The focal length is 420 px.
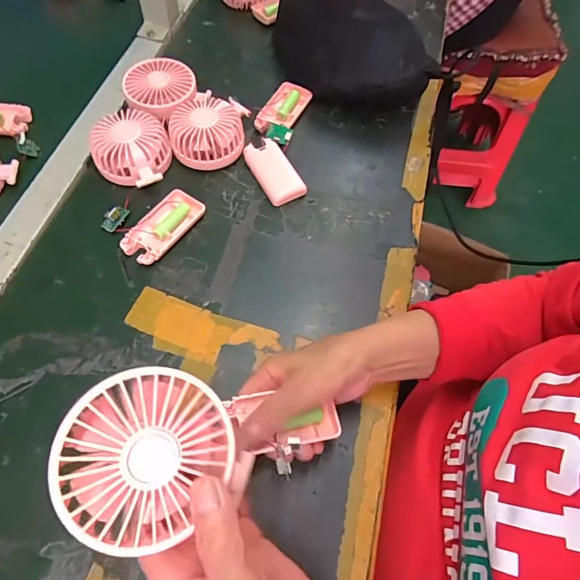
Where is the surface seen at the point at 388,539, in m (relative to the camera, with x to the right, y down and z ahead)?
(0.089, 0.227, 0.383)

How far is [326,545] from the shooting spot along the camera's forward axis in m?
0.334

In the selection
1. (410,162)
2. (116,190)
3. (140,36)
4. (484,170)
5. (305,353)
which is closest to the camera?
(305,353)

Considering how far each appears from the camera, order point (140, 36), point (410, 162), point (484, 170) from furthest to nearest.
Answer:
point (484, 170) → point (140, 36) → point (410, 162)

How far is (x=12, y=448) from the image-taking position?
1.165 feet

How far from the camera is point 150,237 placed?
1.490 ft

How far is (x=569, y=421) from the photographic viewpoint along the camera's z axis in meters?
0.231

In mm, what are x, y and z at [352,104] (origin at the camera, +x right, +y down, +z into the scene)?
(83, -245, 557)

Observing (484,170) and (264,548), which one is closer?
(264,548)

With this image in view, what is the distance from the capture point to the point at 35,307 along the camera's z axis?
41.4 centimetres

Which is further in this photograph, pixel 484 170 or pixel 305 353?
pixel 484 170

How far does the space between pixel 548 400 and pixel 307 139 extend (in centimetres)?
41.3

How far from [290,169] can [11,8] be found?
54.4 cm

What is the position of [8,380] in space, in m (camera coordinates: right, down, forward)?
(-0.254, 0.082, 0.381)

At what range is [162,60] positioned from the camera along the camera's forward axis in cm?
53.1

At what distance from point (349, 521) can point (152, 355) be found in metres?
0.226

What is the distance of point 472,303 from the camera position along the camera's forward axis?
37.0cm

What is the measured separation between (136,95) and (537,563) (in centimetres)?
56.6

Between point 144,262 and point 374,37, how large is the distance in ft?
1.313

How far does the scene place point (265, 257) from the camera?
1.513 ft

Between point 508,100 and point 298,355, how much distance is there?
1.084 m

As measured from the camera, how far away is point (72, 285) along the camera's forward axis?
0.430m

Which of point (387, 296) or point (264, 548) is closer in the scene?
point (264, 548)
